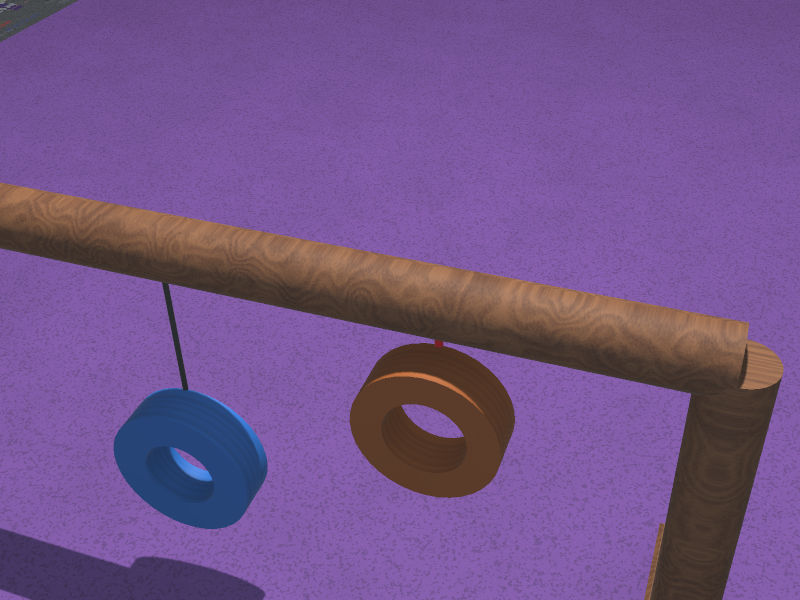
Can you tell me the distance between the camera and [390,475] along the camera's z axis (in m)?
0.372

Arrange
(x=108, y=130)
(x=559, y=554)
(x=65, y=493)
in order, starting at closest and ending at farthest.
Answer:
(x=559, y=554) → (x=65, y=493) → (x=108, y=130)

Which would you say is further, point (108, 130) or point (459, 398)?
point (108, 130)

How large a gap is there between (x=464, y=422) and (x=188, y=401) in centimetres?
12.6

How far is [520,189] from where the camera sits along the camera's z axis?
0.750 metres

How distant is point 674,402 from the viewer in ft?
1.829

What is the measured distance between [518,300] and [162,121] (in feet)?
1.978

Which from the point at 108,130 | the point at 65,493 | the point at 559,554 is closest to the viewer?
the point at 559,554

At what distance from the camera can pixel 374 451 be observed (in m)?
0.367

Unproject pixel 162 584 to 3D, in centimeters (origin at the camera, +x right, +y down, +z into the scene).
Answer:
(-11.0, 13.2, 46.4)

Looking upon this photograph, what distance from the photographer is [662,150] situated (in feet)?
2.608

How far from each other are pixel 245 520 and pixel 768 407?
0.275 m

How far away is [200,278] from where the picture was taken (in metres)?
0.357

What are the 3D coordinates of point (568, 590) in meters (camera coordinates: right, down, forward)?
(0.077, 0.132, 0.457)

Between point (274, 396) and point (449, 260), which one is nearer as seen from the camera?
point (274, 396)

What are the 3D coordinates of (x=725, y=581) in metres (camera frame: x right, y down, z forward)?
(0.118, 0.102, 0.363)

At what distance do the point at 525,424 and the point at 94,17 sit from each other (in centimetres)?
74.0

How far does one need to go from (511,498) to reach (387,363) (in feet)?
0.586

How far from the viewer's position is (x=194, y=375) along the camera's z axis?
0.584m

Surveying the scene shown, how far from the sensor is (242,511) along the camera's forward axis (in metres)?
0.417

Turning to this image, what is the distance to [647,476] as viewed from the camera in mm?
513

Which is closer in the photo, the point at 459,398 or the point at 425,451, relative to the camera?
the point at 459,398

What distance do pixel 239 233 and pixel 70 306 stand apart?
325 mm
